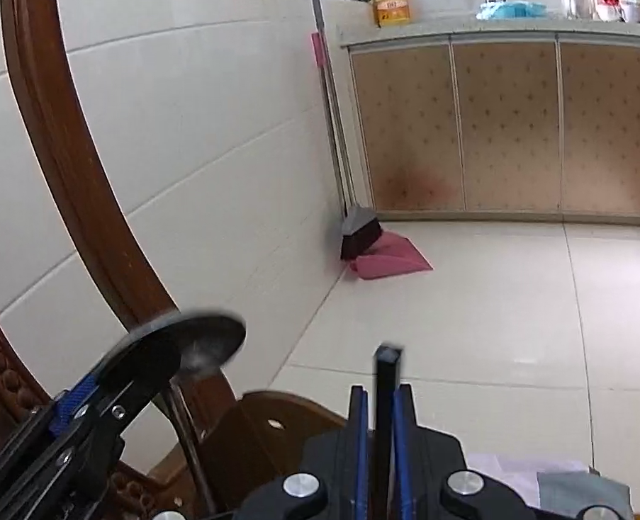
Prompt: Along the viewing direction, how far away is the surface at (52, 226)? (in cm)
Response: The camera is 56.9 cm from the surface at (52, 226).

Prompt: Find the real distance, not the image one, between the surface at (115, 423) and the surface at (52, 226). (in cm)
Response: The distance is about 56.3 cm.

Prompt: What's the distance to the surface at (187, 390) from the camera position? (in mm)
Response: It's about 326 mm away.

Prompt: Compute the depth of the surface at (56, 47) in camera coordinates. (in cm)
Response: Roughly 24.6 cm.

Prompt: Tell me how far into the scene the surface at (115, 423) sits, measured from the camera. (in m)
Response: That's 0.130 m.

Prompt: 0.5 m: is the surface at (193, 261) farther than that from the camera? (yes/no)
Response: Yes

